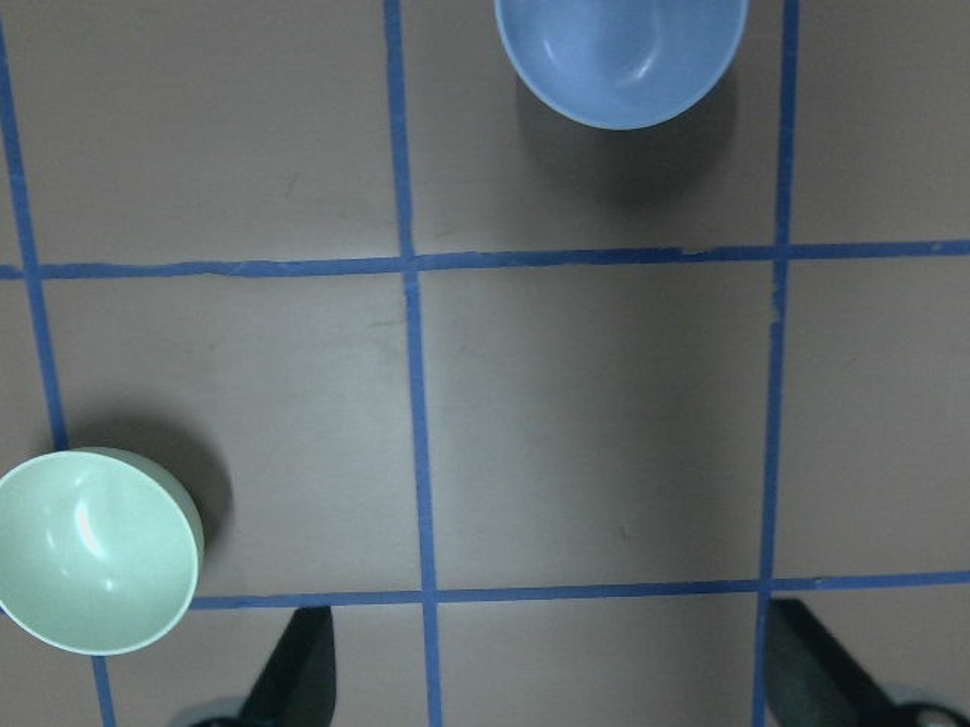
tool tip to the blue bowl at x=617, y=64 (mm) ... 360
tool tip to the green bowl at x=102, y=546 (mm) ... 423
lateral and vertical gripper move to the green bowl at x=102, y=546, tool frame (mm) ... 277 left; 99 down
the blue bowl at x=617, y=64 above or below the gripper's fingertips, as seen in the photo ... above
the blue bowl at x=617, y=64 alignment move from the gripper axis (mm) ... 62 right; 208 up
